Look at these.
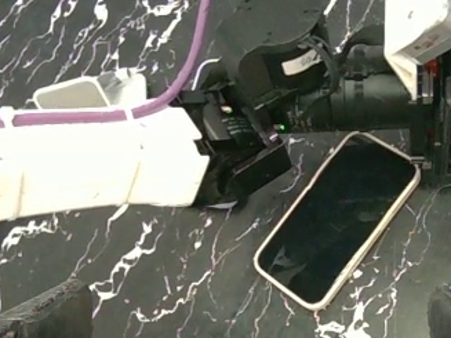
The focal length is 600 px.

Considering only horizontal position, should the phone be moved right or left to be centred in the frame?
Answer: Left.
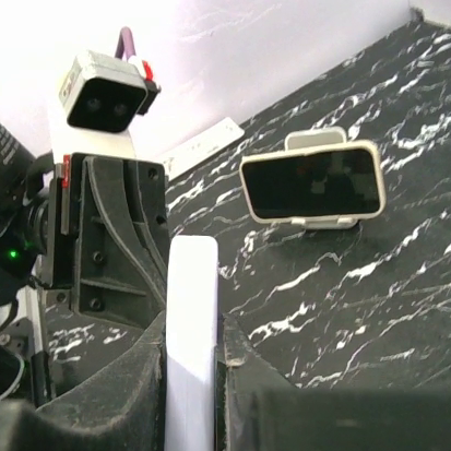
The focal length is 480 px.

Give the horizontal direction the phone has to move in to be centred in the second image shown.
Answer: Left.
